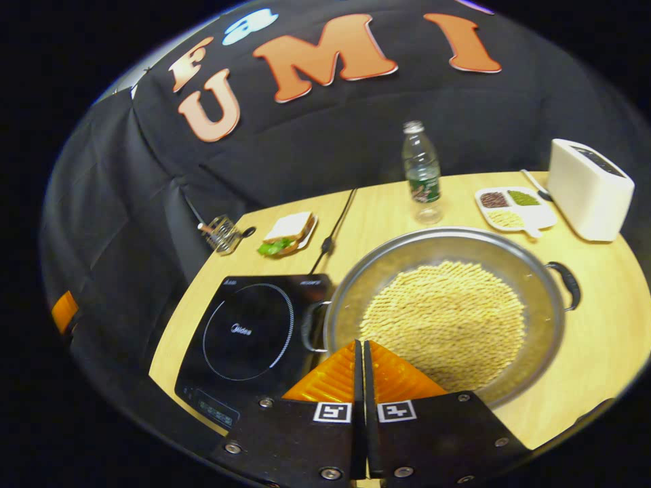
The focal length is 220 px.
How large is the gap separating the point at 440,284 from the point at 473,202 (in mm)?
263

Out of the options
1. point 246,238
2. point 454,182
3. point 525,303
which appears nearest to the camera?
point 525,303

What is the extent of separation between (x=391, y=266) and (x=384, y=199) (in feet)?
0.96

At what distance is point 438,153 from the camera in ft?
1.67

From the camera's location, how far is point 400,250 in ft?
0.97

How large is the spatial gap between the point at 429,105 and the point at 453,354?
0.61 m

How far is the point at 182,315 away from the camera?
0.45 metres

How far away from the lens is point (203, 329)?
0.33 meters

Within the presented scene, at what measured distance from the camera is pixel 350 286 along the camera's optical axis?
270 mm

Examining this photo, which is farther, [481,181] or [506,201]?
[481,181]

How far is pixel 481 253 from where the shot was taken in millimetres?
244

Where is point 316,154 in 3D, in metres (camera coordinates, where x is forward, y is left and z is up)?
(0.613, 0.036, 0.310)

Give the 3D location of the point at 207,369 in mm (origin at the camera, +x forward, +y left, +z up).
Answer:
(258, 204, -224)

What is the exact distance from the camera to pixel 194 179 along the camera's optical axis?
793 mm

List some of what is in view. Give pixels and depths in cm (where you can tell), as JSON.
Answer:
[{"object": "white toaster", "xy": [586, 190]}, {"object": "plastic bottle", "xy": [423, 172], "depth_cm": 32.2}, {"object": "wide steel pot", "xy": [451, 318], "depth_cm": 22.5}, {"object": "wooden table", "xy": [599, 324]}, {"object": "black induction cooktop", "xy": [248, 331], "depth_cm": 29.6}, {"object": "sandwich", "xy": [288, 232], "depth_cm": 48.4}]

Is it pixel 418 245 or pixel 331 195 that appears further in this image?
pixel 331 195

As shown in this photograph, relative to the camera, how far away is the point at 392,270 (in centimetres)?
30.6

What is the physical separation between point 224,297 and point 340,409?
1.237 feet
